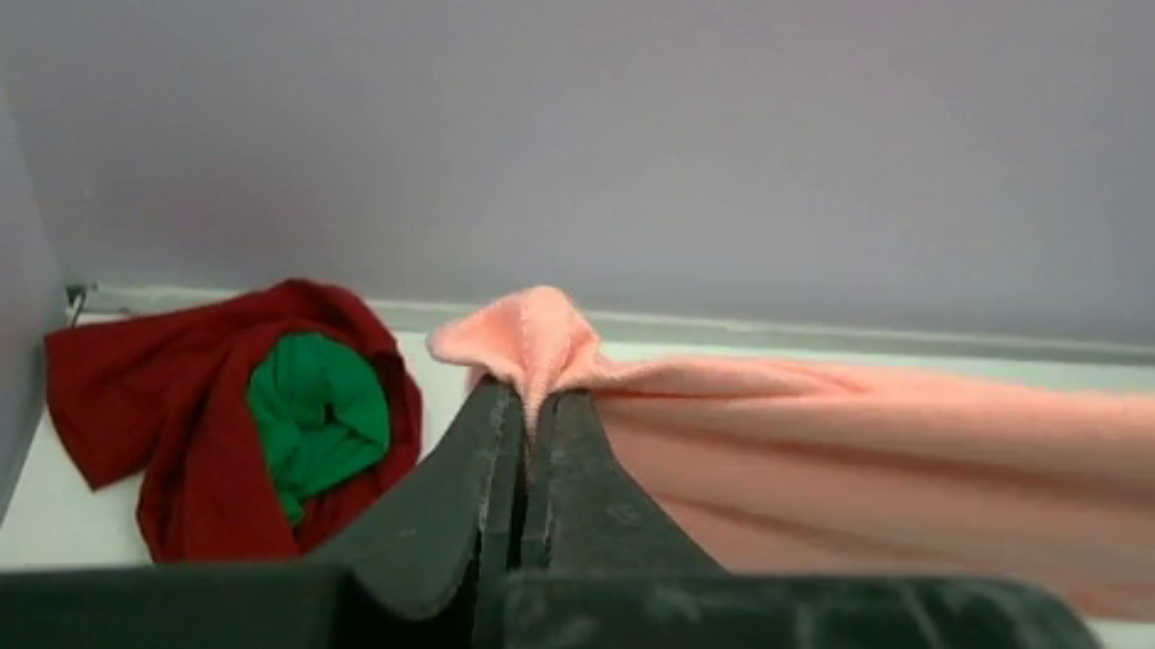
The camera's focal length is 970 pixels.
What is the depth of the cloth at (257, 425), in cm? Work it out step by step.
Actual size: about 25.8 cm
Edge pixels: (77, 464), (416, 392)
Size in pixels = sqrt((416 - 77)^2 + (464 - 392)^2) = 347 px
Distance from the camera = focal length * actual size / size in pixels = 970 * 25.8 / 347 = 72.1 cm
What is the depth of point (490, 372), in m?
0.139
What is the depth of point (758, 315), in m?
0.955
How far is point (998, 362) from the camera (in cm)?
98.1
